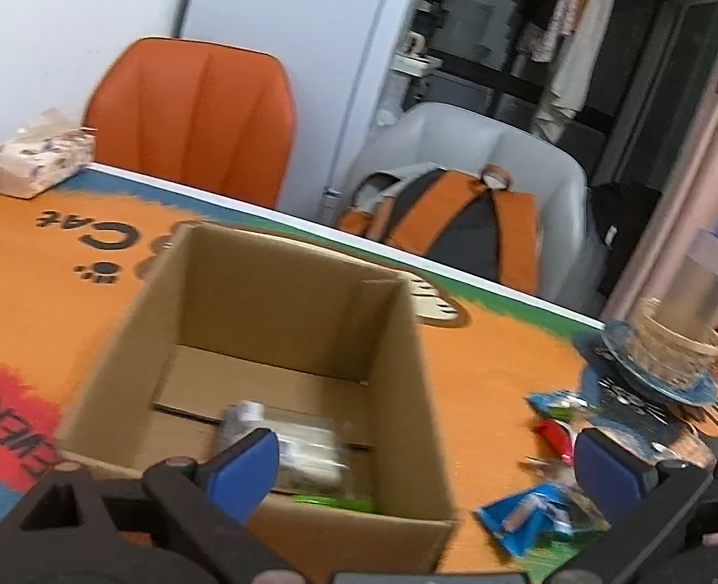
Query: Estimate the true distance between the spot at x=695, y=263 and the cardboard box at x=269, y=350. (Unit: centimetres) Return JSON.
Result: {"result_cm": 42.7}
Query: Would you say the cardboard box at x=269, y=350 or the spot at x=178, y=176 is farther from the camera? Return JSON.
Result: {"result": "spot at x=178, y=176"}
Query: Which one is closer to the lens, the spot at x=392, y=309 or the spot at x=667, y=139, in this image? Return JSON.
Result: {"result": "spot at x=392, y=309"}
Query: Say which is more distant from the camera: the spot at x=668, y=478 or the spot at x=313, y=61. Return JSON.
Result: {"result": "spot at x=313, y=61"}
